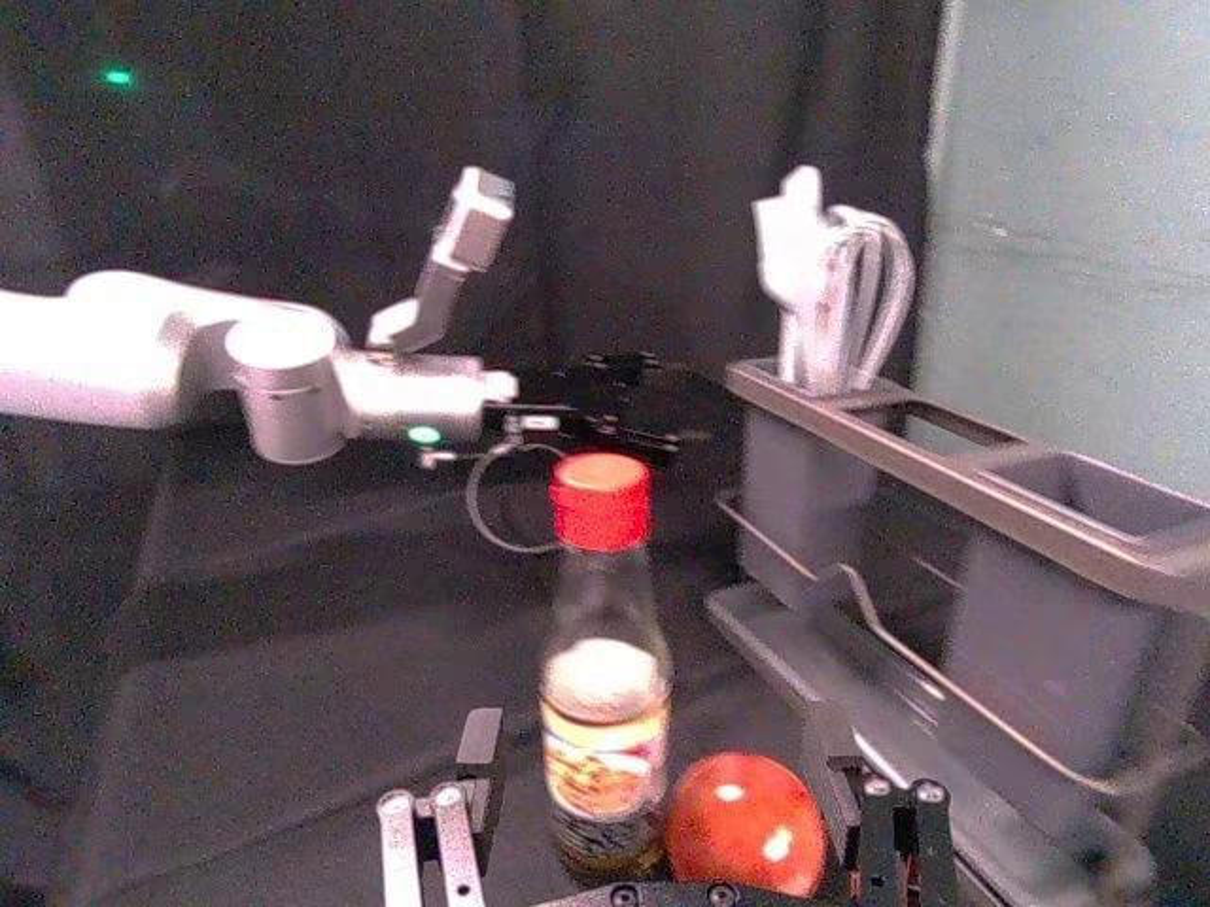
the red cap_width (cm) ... 3.0
